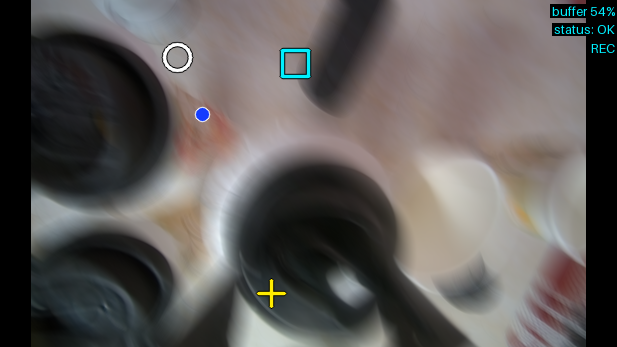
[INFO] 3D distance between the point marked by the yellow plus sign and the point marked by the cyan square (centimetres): 26.7
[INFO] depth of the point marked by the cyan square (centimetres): 27.5
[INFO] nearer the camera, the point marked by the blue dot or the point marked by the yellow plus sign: point marked by the yellow plus sign
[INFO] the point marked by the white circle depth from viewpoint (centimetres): 26.4
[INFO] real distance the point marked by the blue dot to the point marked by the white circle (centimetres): 16.2
